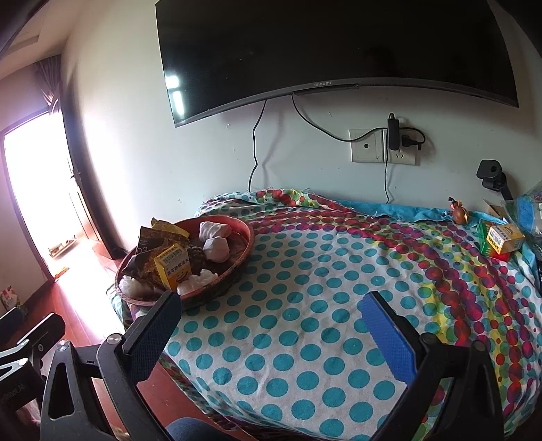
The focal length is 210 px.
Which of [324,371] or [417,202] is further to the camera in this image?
[417,202]

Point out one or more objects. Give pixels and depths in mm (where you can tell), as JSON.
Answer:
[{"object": "table", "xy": [307, 308], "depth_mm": 287}, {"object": "basin", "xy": [244, 245]}, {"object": "green box", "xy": [483, 234]}]

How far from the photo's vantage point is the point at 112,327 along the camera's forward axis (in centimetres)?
98.5

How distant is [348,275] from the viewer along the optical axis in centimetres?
33.1

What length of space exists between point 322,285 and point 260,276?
0.366 ft

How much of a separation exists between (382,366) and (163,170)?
103.1 centimetres

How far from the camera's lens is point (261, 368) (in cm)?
21.1

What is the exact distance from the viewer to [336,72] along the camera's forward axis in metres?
0.358

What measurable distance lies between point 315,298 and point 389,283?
12.3 centimetres

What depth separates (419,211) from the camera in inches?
17.74

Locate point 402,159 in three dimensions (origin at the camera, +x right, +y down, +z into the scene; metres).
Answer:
(0.326, -0.156, 0.445)

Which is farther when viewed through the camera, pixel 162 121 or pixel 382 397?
pixel 162 121

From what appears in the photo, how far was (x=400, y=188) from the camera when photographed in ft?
1.592

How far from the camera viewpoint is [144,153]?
91.5 centimetres

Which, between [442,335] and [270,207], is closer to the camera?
[442,335]

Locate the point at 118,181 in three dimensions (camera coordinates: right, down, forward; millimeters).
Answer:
(-1028, -280, 1173)

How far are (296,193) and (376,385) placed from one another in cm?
50.6

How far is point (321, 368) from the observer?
19.8cm
